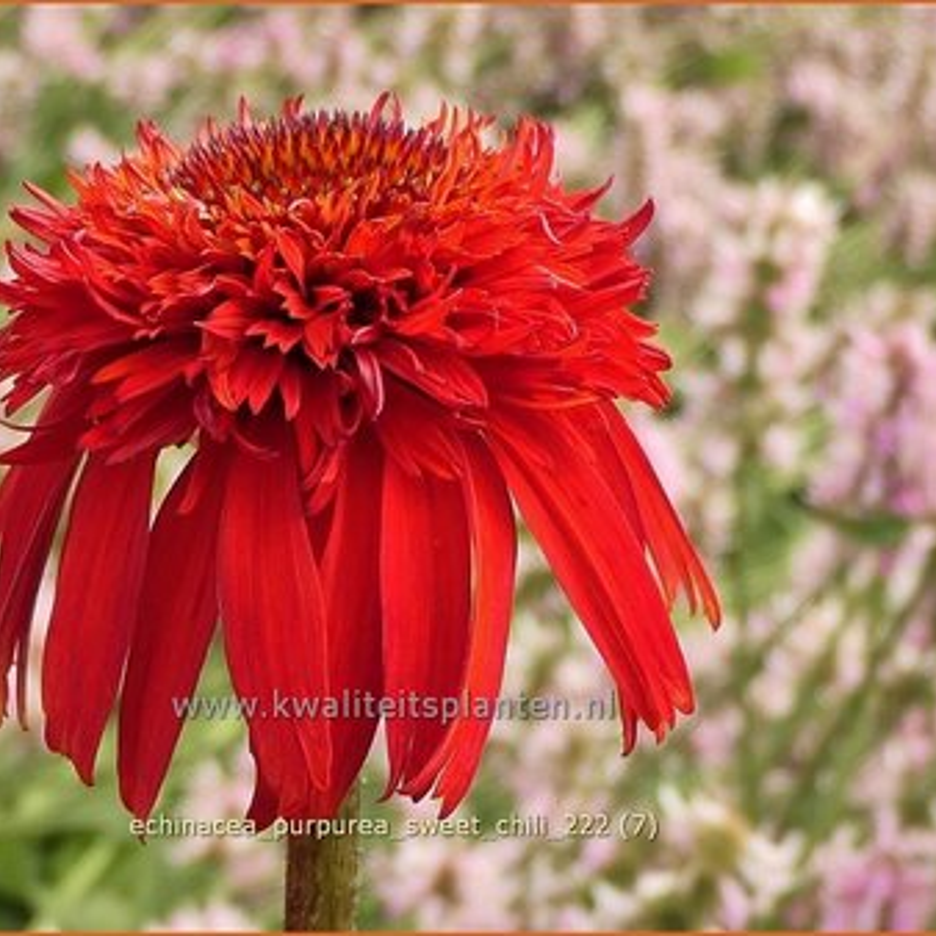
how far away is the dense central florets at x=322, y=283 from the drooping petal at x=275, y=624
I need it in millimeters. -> 32 mm.
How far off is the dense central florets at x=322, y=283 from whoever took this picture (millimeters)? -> 266 mm.
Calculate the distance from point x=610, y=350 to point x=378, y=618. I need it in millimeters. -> 32 mm.
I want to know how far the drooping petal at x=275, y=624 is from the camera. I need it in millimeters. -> 251 mm.
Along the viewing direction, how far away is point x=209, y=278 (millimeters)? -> 263 mm.
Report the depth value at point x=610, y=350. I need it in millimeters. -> 265 mm.
